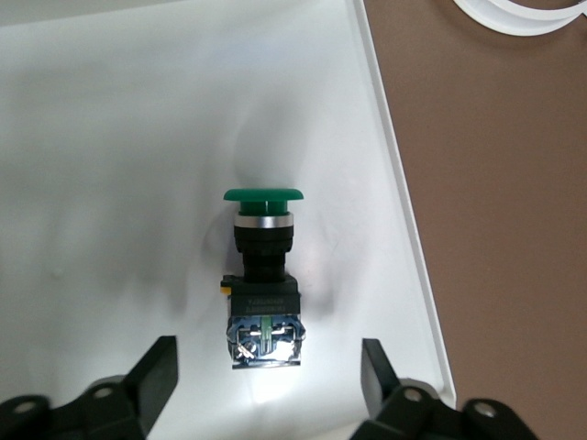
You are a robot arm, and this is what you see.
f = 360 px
The button @ <265, 276> is at a depth of 194 mm.
Depth-wise, along the approach, the drawer @ <120, 138> lies in front of the fingers by 52 mm.
The gripper is lined up with the button @ <265, 276> once it moves 5 mm to the left and 26 mm up.
From the hand's current position, the drawer @ <120, 138> is to the left.
